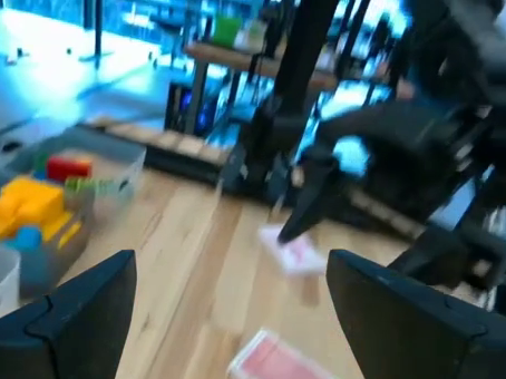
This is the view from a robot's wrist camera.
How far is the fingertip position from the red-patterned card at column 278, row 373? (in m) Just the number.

0.306

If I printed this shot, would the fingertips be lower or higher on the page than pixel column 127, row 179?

lower

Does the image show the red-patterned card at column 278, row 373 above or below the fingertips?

below

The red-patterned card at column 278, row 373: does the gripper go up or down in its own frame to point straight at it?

down

